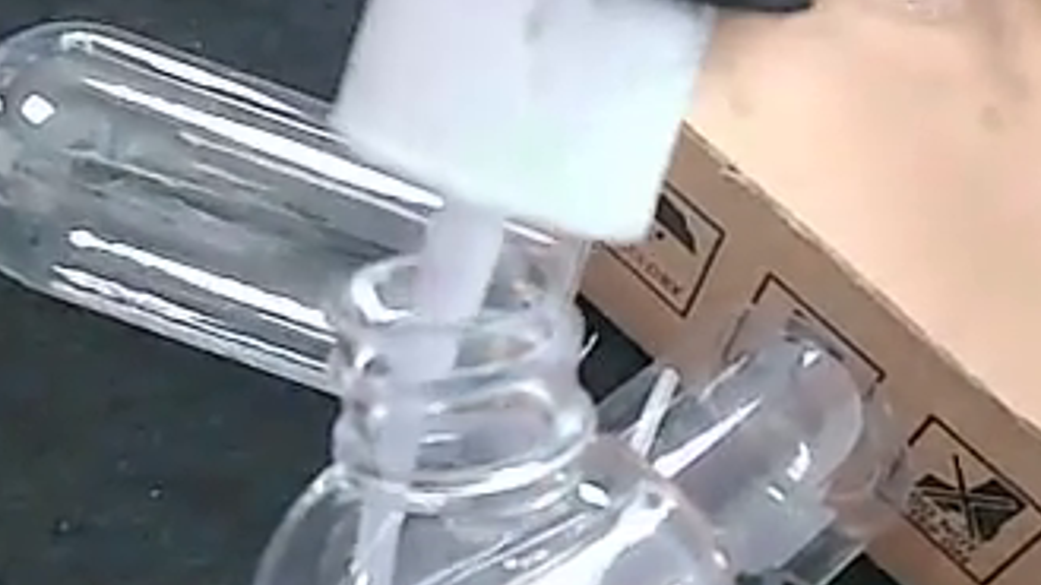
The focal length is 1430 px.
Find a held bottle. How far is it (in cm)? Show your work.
Position in the image: (140, 197)
Endpoints: (85, 308), (176, 48)
Span in the image = sqrt((176 - 85)**2 + (308 - 48)**2) = 275 px
Actual span ~ 4.1 cm
Distance from the camera = focal length * actual span / span in the image = 1430 * 4.1 / 275 = 21.3 cm
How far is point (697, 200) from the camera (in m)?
0.216
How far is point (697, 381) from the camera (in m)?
0.239
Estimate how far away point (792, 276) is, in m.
0.211
